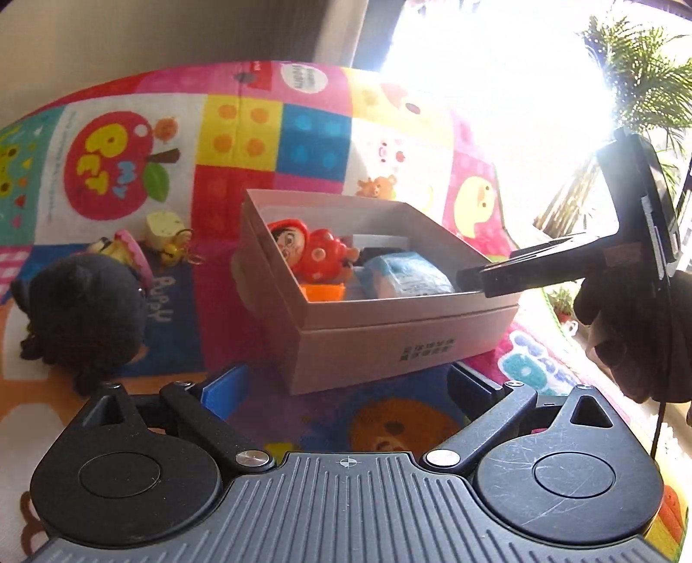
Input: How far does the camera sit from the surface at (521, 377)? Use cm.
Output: 24.9 cm
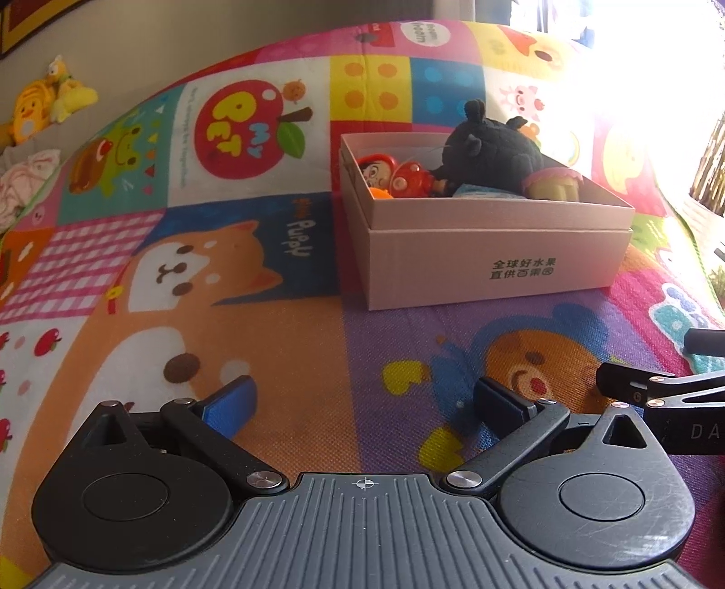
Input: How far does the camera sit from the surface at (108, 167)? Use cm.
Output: 32.9 cm
